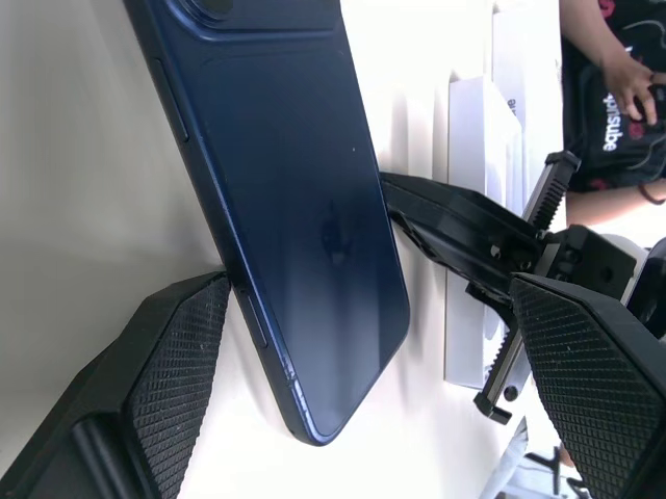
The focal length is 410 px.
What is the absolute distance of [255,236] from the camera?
0.09 meters

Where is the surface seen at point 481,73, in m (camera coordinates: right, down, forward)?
(0.101, -0.120, 0.274)

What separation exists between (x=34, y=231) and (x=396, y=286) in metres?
0.12

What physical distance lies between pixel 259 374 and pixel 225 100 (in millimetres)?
68

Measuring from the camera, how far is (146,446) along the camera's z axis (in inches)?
2.33

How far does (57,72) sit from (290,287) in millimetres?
65

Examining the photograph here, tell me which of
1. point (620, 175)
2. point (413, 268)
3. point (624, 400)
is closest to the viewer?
point (624, 400)

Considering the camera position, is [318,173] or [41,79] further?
[318,173]

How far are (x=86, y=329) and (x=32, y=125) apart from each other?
1.48 inches

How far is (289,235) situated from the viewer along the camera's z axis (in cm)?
10.3

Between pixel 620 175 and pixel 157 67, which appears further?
pixel 620 175

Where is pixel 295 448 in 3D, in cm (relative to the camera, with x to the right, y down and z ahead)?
(-1.1, 5.9, 11.9)

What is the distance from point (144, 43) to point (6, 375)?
66 millimetres

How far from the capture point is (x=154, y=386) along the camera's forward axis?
0.203 ft

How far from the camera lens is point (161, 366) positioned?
0.06 m

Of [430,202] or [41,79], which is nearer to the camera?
[41,79]

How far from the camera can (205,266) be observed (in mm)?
95

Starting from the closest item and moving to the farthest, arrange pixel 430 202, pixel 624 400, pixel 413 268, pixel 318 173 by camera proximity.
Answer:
pixel 624 400, pixel 318 173, pixel 430 202, pixel 413 268

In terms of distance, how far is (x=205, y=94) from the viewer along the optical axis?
84 millimetres

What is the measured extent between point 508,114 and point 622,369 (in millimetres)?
247

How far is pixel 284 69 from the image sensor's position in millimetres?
103

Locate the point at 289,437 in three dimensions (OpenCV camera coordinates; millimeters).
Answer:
(-12, 54, 117)

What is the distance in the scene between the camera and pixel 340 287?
0.12m
